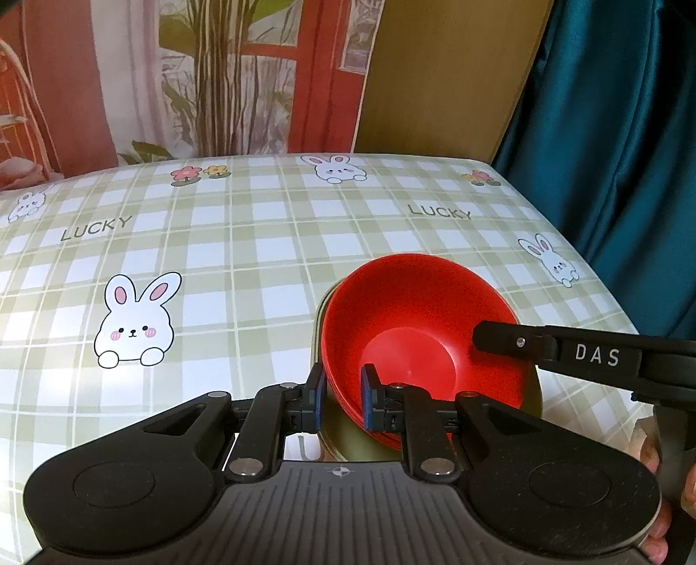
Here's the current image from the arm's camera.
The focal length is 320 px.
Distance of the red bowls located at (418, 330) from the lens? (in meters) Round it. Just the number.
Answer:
0.21
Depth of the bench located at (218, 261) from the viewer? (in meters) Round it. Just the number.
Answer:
0.28
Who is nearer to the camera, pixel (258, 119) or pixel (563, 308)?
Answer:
pixel (563, 308)
